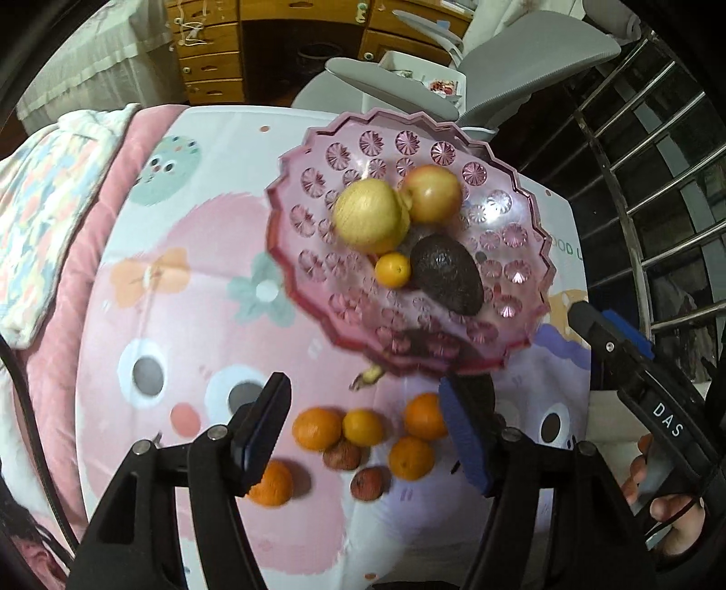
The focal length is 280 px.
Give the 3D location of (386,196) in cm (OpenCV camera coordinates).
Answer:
(2.0, -8.9, 21.3)

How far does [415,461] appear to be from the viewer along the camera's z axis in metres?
0.20

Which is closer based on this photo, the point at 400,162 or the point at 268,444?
the point at 268,444

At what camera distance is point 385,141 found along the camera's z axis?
267mm

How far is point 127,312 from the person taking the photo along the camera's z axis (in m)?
0.22

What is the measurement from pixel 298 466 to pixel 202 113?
0.47 meters

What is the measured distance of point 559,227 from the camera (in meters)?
0.35

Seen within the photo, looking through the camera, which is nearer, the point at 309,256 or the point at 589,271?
the point at 309,256

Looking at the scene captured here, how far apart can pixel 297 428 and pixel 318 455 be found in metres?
0.05

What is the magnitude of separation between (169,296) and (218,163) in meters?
0.17

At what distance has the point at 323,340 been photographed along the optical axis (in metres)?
0.25

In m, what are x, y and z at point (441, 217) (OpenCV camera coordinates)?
(0.074, -0.084, 0.244)

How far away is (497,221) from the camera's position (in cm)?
27.9

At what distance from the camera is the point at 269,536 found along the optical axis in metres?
0.20

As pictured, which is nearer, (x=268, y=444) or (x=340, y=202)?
(x=268, y=444)

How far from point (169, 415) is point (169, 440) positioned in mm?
27

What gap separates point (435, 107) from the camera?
13.93 inches

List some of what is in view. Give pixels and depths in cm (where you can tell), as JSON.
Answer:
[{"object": "red-yellow apple", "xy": [434, 193], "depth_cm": 23.0}, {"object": "pink glass fruit bowl", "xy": [522, 254]}, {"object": "quilt", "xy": [50, 191]}, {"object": "yellow apple", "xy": [370, 216], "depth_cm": 21.9}, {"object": "dark avocado", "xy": [447, 275], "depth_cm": 22.9}, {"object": "small orange", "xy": [393, 270], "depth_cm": 24.0}]
